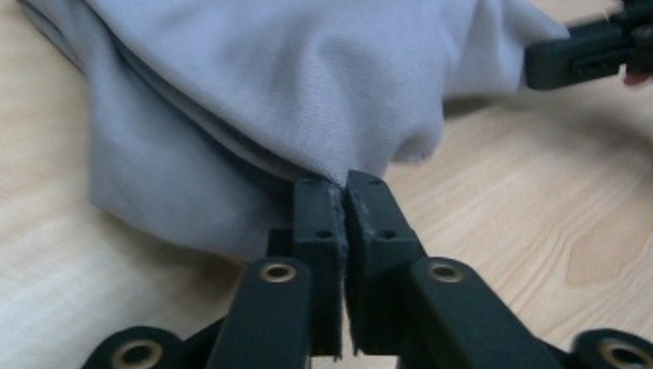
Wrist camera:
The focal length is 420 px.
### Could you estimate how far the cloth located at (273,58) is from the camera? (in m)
0.126 m

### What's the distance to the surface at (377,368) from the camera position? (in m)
0.140 m

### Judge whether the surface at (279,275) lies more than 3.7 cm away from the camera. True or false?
True

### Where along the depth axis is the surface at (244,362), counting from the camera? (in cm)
5.2 cm

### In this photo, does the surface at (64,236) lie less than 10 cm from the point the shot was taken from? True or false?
False

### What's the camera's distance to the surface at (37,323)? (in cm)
11.3 cm

